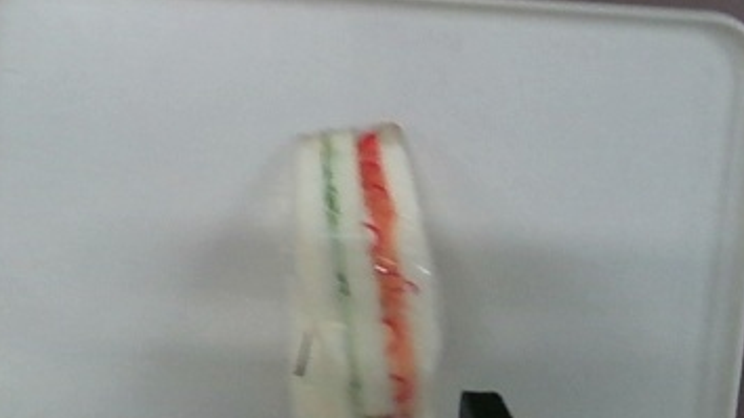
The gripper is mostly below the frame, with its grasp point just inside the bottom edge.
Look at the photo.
[request] What's the horizontal offset of the sandwich from the tool tip in this view? I need it in cm.
[reply] 4.8 cm right
[request] What's the horizontal offset of the tray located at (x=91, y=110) from the tool tip in this view? I need it in cm.
[reply] 7.7 cm left
[request] How far must the end effector move forward until its tips are level with the sandwich? I need it in cm.
[reply] 20.7 cm
[request] Approach-axis distance from fingertips to the tray, please. I need it in cm.
[reply] 22.5 cm
